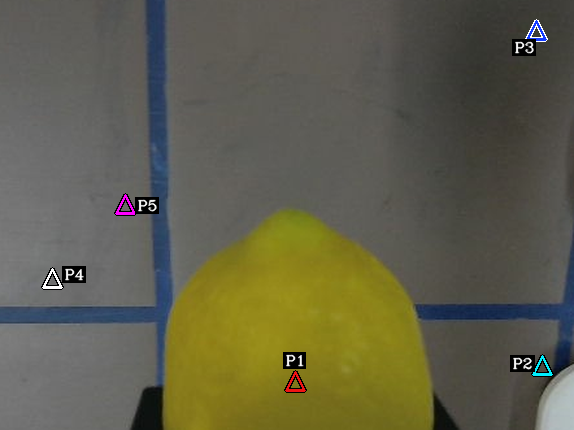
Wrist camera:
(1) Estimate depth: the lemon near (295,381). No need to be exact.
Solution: roughly 13 cm
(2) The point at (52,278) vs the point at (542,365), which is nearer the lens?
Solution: the point at (52,278)
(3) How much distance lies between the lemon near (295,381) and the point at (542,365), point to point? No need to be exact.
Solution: roughly 30 cm
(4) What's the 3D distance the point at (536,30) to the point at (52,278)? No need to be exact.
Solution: roughly 29 cm
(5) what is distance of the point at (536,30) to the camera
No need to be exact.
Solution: roughly 32 cm
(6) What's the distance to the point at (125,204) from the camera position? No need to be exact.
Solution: roughly 32 cm
